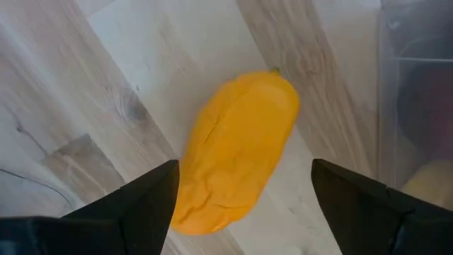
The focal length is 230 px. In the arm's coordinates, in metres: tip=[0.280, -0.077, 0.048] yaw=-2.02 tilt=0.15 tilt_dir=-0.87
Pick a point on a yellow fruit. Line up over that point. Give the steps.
Yellow fruit: at (245, 120)
Going straight down, the gripper lands at: (243, 154)
Gap right in the image ≈ 0.002 m
Gap up in the image ≈ 0.020 m
Image right, in the arm's axes = (cos(yaw), sin(yaw)) = (cos(-2.02), sin(-2.02)) = (-0.434, -0.901)
Image up, in the arm's axes = (-sin(yaw), cos(yaw)) = (0.901, -0.434)
Move = gap right × image right + gap up × image up = 0.002 × (-0.434, -0.901) + 0.020 × (0.901, -0.434) = (0.017, -0.010) m
Target = tip + move = (0.280, -0.077) + (0.017, -0.010) = (0.297, -0.087) m
Length of the move = √(0.017² + (-0.010)²) = 0.01972 m
Lined up to begin with (within 0.02 m)? 0.01972 < 0.02, so yes
